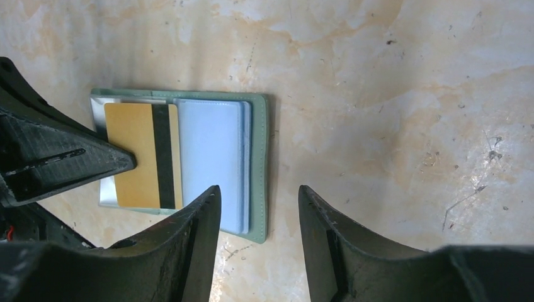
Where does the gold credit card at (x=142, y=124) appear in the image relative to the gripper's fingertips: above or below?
Above
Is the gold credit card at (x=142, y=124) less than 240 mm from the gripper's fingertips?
Yes
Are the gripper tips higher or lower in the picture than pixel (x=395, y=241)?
Higher
